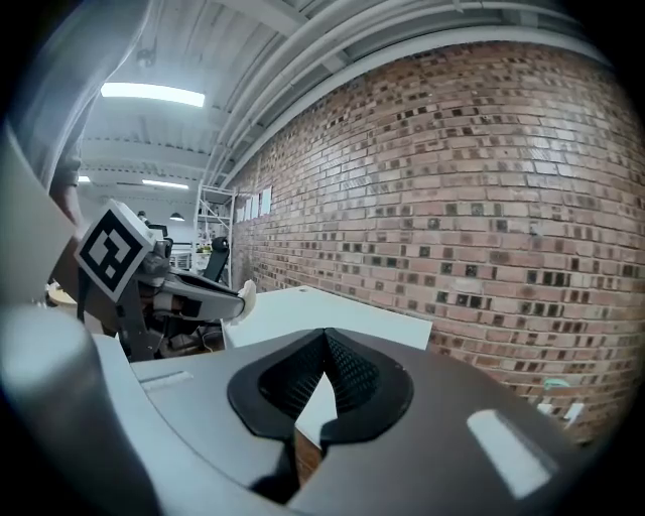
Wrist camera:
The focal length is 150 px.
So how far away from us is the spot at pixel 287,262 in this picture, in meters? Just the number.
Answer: 1.237
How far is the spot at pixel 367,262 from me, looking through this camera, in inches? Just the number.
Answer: 29.9
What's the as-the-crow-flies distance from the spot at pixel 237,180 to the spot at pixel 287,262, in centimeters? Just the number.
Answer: 232.2
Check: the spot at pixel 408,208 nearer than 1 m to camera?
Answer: yes
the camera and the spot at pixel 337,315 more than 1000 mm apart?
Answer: no
